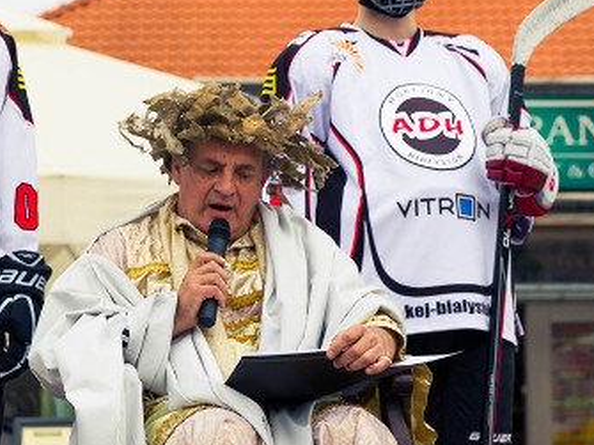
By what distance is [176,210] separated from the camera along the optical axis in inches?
181

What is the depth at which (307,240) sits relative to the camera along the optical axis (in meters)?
4.56

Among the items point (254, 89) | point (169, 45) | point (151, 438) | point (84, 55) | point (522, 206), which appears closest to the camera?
point (151, 438)

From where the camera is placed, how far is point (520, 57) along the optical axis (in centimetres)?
509

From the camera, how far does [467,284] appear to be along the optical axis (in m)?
5.01

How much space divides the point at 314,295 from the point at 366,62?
87cm

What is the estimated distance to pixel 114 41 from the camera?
707 inches

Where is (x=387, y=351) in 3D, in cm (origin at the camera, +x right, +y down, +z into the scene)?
(18, 25, 423)

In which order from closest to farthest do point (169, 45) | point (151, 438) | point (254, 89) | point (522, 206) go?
point (151, 438) < point (522, 206) < point (254, 89) < point (169, 45)

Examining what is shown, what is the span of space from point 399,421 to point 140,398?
531 mm

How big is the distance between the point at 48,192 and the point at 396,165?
209cm

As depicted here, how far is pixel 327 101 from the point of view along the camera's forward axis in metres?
5.10

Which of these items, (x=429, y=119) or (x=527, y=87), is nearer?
(x=429, y=119)

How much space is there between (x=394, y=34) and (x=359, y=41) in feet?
0.31

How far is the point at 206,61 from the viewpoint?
56.9 ft

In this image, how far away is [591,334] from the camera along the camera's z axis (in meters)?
14.1

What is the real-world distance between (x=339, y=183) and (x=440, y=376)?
515mm

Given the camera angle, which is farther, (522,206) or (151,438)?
(522,206)

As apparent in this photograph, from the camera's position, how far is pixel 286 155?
452 centimetres

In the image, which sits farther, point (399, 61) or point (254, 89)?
point (254, 89)

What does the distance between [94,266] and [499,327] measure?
1048mm

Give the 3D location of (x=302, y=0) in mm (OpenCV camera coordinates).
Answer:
(44, -1889, 18477)

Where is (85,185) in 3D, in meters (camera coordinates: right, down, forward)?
(-0.67, -0.12, 6.85)
